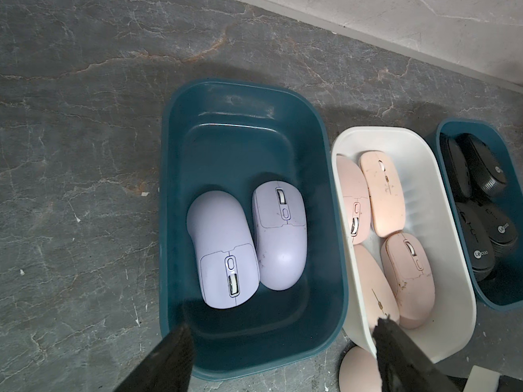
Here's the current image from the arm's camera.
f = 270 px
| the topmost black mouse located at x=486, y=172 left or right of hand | right |
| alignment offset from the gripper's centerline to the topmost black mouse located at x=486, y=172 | right 29.2 cm, down 6.7 cm |
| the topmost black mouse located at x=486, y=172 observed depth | 38.7 cm |
